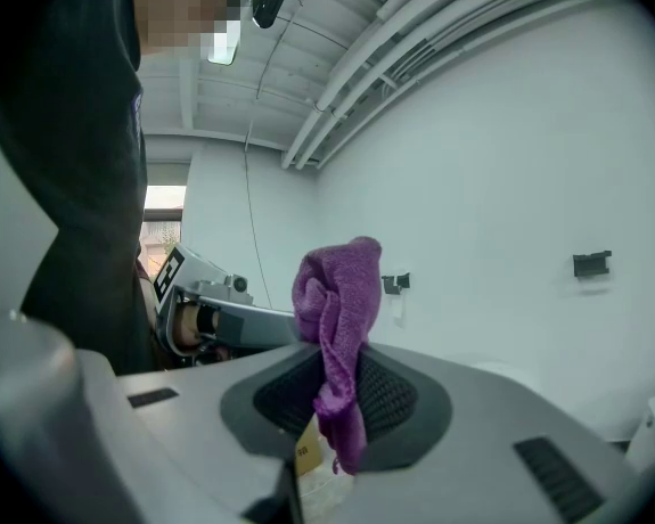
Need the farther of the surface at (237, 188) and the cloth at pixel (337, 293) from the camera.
The surface at (237, 188)
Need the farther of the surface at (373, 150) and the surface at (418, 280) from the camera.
The surface at (373, 150)
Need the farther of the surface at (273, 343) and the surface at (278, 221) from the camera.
The surface at (278, 221)
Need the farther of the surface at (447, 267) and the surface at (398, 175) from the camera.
The surface at (398, 175)
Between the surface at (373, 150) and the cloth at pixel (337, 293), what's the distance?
169.0 centimetres
